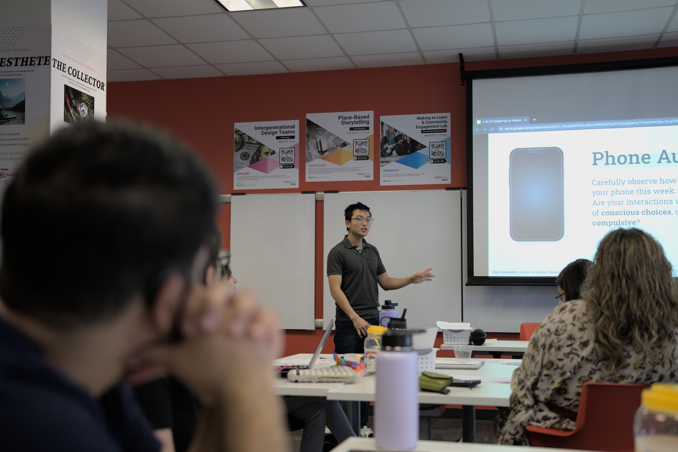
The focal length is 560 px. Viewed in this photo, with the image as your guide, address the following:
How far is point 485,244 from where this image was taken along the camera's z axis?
15.1 ft

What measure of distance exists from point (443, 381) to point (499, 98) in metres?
3.26

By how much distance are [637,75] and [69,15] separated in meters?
4.03

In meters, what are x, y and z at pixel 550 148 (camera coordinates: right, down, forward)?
(1.72, -0.63, 4.53)

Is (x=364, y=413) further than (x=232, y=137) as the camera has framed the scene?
No

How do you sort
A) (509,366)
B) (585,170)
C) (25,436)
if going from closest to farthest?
(25,436)
(509,366)
(585,170)

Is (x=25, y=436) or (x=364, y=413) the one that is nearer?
(x=25, y=436)

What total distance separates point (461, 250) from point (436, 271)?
0.28 meters

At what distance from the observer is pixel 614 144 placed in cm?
440

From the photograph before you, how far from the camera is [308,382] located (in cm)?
216

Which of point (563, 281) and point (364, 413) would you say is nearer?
point (563, 281)

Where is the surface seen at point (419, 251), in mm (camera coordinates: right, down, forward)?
(698, 219, 4836)

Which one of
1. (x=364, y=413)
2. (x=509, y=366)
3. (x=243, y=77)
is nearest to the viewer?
(x=509, y=366)

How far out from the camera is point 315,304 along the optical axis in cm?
505

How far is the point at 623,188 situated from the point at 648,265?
9.50 feet

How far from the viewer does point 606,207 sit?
14.4ft

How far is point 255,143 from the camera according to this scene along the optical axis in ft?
17.3

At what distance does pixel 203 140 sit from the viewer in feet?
17.7

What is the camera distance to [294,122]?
5184 mm

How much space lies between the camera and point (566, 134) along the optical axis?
14.8ft

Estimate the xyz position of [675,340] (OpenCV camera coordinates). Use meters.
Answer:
(1.06, 0.36, 1.75)

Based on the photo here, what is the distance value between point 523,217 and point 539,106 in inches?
36.3

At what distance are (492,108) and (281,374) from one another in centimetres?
318
